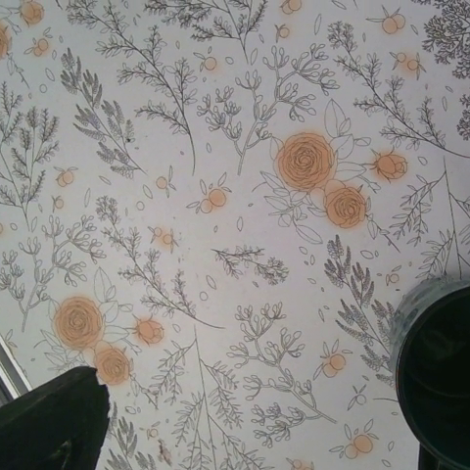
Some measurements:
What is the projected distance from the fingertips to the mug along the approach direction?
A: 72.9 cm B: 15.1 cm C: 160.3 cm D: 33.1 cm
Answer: B: 15.1 cm
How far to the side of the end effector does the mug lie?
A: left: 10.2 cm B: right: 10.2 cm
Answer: B: right: 10.2 cm
